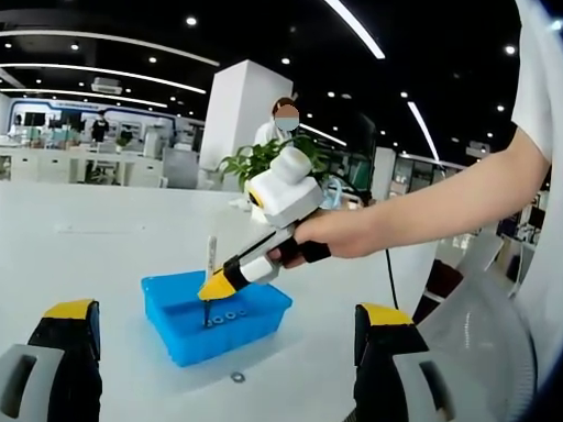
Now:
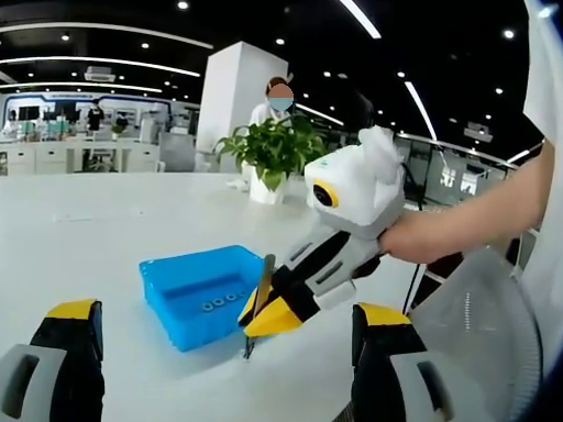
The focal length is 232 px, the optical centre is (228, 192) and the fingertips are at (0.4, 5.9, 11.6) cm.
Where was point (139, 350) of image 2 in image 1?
[138, 363]
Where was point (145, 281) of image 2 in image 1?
[146, 297]
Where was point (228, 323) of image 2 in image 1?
[228, 340]
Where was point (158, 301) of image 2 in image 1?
[159, 317]
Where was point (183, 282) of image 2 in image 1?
[183, 300]
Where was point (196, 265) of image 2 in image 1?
[197, 283]
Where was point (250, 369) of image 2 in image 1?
[249, 384]
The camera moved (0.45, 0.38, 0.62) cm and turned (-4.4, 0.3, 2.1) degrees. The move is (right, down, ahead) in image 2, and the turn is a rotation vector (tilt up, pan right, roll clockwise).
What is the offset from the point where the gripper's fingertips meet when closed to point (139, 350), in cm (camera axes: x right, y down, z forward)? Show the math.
Match in image 1: (138, 363)
Lens distortion: too large to triangulate
Depth ≈ 19.4 cm
Right of the camera ≈ -9.7 cm
Down from the camera ≈ 16.9 cm
Offset = (right, down, depth) − fingertips = (-9.7, 16.9, 19.4) − (0.4, 5.9, 11.6) = (-10.1, 11.0, 7.8) cm
Would closing now pinch that exact spot? no
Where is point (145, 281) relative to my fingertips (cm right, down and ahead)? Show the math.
Match in image 1: (146, 297)
Lens distortion: too large to triangulate
Depth ≈ 24.9 cm
Right of the camera ≈ -9.9 cm
Down from the camera ≈ 10.6 cm
Offset = (right, down, depth) − fingertips = (-9.9, 10.6, 24.9) − (0.4, 5.9, 11.6) = (-10.3, 4.7, 13.3) cm
Would closing now pinch that exact spot? no
